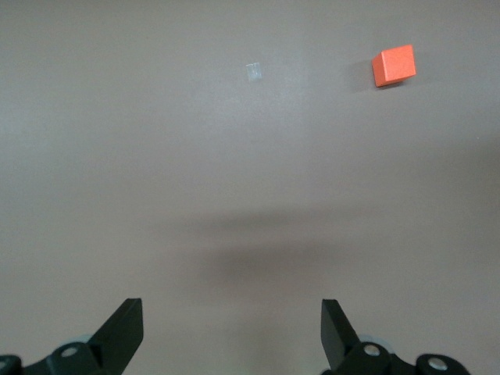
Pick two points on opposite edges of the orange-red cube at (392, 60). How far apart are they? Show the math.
Real size: about 5.3 cm
Opposite edges: (390, 49), (397, 81)
Size in the image = sqrt((397 - 390)^2 + (81 - 49)^2) = 33 px
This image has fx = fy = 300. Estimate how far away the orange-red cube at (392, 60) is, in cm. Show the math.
Distance = focal length * real size / size in the image = 300 * 5.3 / 33 = 48.2 cm
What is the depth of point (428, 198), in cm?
56.5
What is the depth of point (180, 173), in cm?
58.2
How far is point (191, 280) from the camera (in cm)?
61.3
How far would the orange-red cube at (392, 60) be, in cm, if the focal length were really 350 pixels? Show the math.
Distance = focal length * real size / size in the image = 350 * 5.3 / 33 = 56.2 cm
